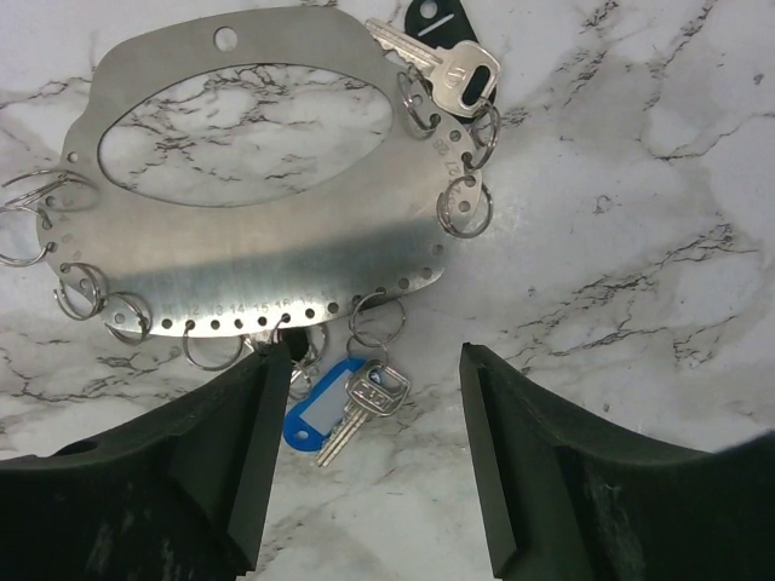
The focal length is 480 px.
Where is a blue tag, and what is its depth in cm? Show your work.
Pixel: (310, 420)
Opposite edges: (292, 447), (354, 359)
Size in the image = sqrt((354 - 292)**2 + (447 - 359)**2) = 108 px
Real size ~ 4.7 cm
Depth = focal length * real size / size in the image = 480 * 4.7 / 108 = 20.9 cm
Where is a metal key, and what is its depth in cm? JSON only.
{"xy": [451, 69], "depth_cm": 17.6}
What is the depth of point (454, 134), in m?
0.182
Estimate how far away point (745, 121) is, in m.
0.181
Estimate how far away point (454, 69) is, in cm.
17.6
